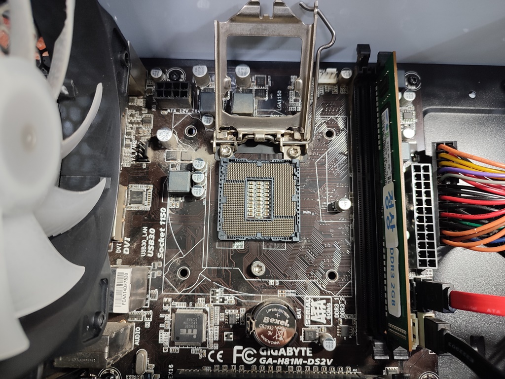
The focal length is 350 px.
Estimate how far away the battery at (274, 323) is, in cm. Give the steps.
Endpoints: (246, 323), (297, 324)
Physical size: about 2.5 cm
Size in pixels = sqrt((297 - 246)^2 + (324 - 323)^2) = 51 px
Depth = focal length * physical size / size in pixels = 350 * 2.5 / 51 = 17.2 cm
